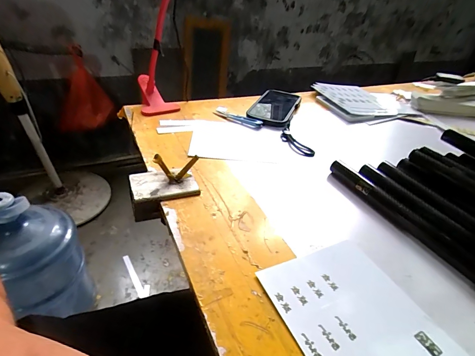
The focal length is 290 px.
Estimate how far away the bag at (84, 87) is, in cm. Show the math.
Edge pixels: (77, 44), (66, 131)
Physical size parallel to the image plane ≈ 39.4 cm
Size in pixels = √((77 - 66)² + (131 - 44)²) = 88 px
Distance = focal length · physical size / size in pixels = 290 · 39.4 / 88 = 129.8 cm
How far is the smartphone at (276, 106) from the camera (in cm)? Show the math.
Edge pixels: (253, 103), (290, 121)
Physical size parallel to the image plane ≈ 8.6 cm
Size in pixels = √((290 - 253)² + (121 - 103)²) = 41 px
Distance = focal length · physical size / size in pixels = 290 · 8.6 / 41 = 60.8 cm
